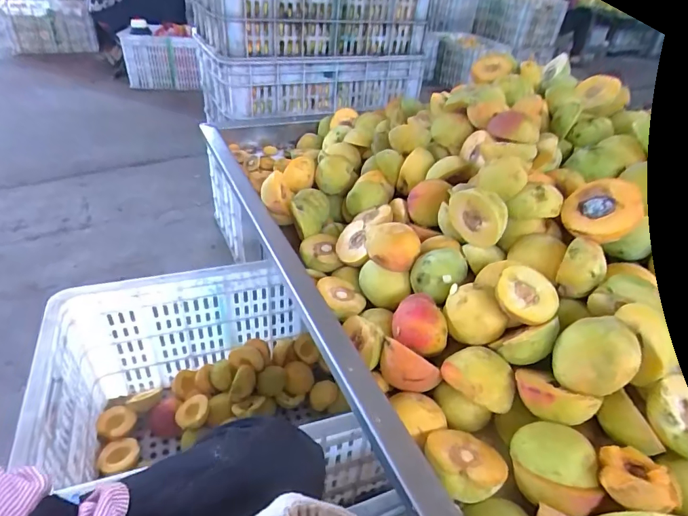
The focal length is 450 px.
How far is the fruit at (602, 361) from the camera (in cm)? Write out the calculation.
Edges: (551, 358), (641, 357)
Actual size ~ 7.4 cm
Size in the image = sqrt((641 - 551)**2 + (358 - 357)**2) = 90 px
Distance = focal length * actual size / size in the image = 450 * 7.4 / 90 = 37.0 cm
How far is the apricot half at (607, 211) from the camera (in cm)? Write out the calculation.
Edges: (560, 212), (645, 212)
Actual size ~ 8.6 cm
Size in the image = 645 - 560 = 85 px
Distance = focal length * actual size / size in the image = 450 * 8.6 / 85 = 45.5 cm
